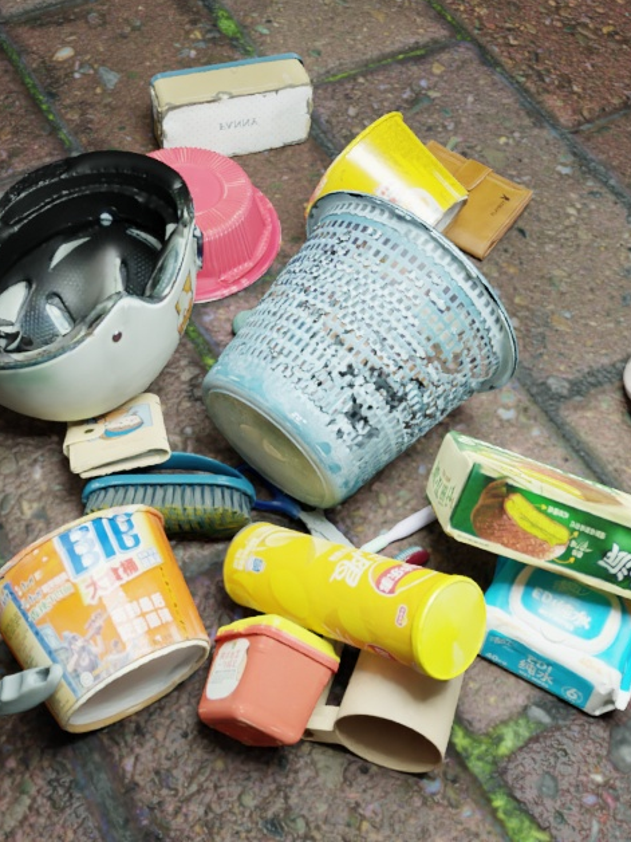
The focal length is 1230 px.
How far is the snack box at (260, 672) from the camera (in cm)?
90.7
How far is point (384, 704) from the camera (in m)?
0.890
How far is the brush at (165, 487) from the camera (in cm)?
102.4
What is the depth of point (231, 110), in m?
1.280
